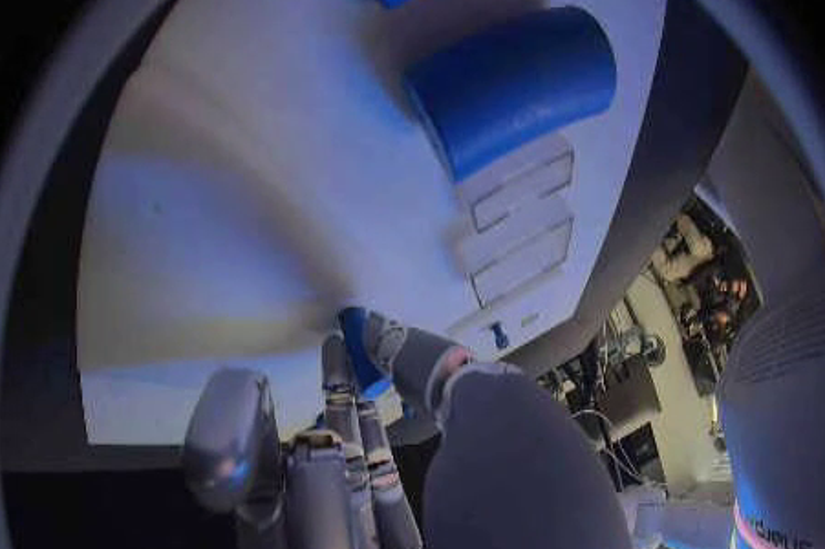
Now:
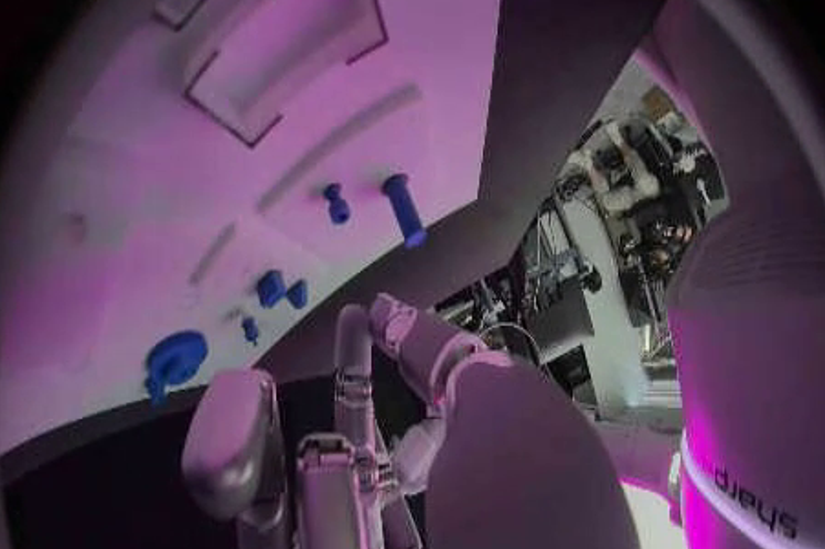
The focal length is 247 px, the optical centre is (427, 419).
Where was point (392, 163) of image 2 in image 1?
[531, 305]
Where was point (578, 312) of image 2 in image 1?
[645, 388]
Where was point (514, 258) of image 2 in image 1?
[589, 348]
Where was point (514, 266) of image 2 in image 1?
[589, 355]
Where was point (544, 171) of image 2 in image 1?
[620, 286]
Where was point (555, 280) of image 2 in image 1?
[621, 359]
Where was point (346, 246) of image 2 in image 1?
[483, 353]
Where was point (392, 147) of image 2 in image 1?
[535, 296]
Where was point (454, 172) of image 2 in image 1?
[563, 303]
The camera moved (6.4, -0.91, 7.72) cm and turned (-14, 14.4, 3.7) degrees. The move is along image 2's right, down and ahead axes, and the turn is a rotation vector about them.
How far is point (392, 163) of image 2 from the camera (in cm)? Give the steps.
Same point in image 1: (531, 305)
Lens distortion: too large to triangulate
Depth by eye ≈ 13.3 cm
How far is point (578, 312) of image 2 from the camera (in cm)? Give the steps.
Same point in image 1: (645, 388)
Lens distortion: too large to triangulate
Depth by eye ≈ 129.8 cm
